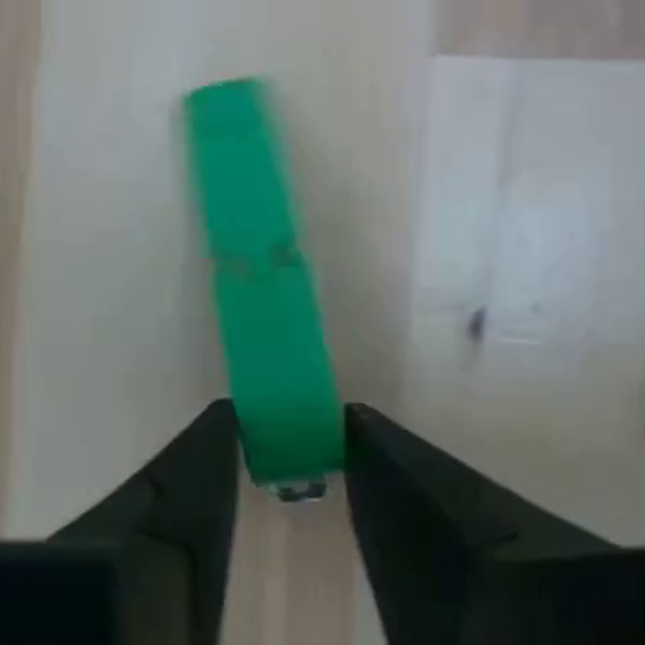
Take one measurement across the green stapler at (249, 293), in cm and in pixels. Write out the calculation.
Actual size ≈ 1.6 cm
Opposite edges: (215, 301), (311, 280)
Size in the image = sqrt((311 - 215)^2 + (301 - 280)^2) = 98 px
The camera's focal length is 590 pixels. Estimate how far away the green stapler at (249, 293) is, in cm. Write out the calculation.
Distance = focal length * actual size / size in the image = 590 * 1.6 / 98 = 9.6 cm
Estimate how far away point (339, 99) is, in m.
0.109
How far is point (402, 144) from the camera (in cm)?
10.9
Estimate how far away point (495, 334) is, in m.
0.110
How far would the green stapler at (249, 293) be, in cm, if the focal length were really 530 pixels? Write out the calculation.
Distance = focal length * actual size / size in the image = 530 * 1.6 / 98 = 8.7 cm
